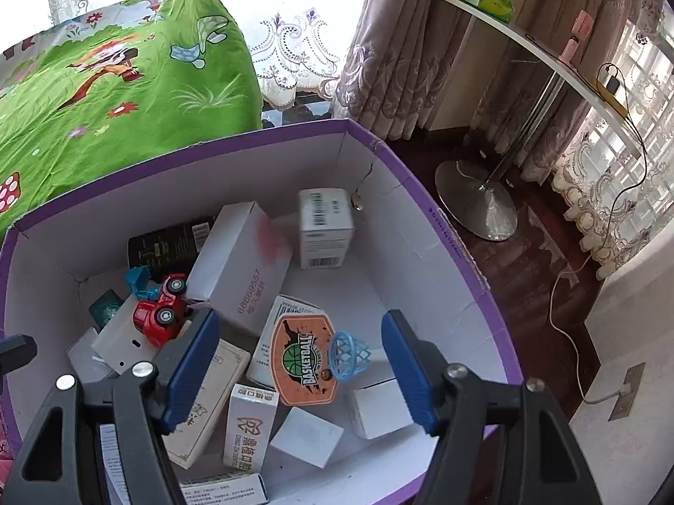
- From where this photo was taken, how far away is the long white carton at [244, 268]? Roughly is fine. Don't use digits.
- Two hundred eight millimetres.
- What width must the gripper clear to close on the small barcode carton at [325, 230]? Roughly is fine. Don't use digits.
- Forty millimetres.
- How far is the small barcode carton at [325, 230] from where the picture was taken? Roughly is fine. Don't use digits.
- Two hundred thirteen millimetres.
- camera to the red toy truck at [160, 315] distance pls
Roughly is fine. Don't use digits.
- One hundred seventy-one millimetres.
